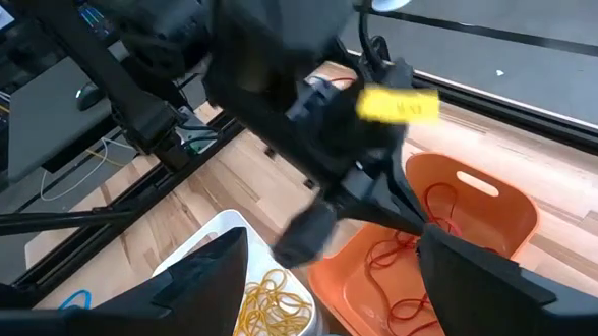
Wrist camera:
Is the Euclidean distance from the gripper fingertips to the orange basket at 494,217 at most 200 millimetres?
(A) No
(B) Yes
A
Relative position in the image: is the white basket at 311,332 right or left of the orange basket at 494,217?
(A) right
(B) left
B
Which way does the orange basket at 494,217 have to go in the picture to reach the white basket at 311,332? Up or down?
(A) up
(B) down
B
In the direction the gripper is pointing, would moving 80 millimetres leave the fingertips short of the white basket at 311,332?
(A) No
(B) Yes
B
